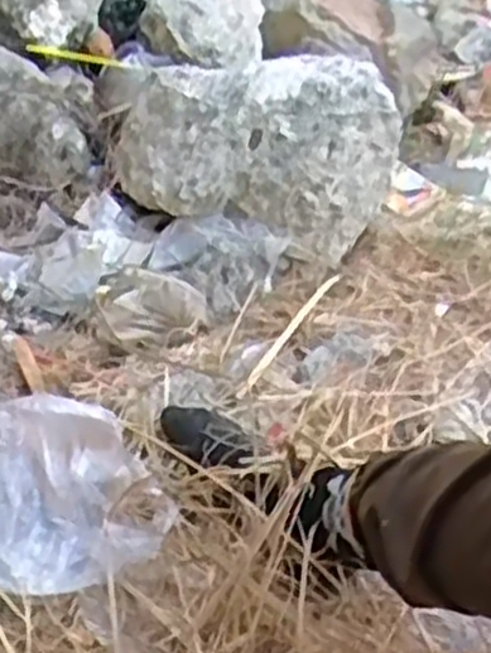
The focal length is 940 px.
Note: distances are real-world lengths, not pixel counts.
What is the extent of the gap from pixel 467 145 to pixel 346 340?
1.405 feet

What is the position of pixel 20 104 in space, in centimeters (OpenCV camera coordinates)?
(-29.1, -28.7, 124.6)

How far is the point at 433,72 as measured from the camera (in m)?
1.440

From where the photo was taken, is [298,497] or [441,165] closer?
[298,497]

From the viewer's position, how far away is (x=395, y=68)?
4.576 ft

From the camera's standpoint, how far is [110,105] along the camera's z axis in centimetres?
135.9

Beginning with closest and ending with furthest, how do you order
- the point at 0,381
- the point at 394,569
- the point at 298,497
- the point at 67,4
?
1. the point at 394,569
2. the point at 298,497
3. the point at 0,381
4. the point at 67,4

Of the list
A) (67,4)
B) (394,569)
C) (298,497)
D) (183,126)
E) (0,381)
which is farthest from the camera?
(67,4)

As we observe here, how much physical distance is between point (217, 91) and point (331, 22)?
0.322m

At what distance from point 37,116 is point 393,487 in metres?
0.750

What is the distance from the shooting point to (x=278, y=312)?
113.4 cm

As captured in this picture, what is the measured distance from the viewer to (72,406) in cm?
83.8

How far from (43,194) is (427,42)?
0.604 m

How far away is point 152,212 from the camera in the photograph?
1.225 metres

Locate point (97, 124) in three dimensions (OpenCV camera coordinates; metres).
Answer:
(-0.200, -0.272, 1.303)

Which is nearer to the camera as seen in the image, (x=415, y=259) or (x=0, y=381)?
(x=0, y=381)

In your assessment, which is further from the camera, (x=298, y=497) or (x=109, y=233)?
(x=109, y=233)

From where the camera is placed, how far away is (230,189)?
118.4cm

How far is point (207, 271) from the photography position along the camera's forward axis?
114.2 centimetres

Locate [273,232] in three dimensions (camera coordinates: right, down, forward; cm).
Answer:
(3.4, -11.6, 119.7)

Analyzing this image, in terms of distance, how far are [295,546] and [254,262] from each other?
0.485 metres

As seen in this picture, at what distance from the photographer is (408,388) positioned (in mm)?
1034

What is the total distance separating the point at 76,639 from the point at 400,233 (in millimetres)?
742
